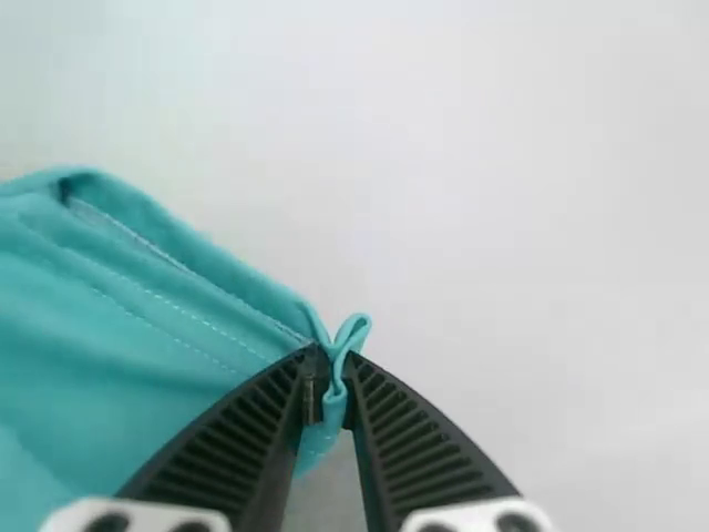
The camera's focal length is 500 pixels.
camera depth of the point at column 458, row 513 (mm) = 74
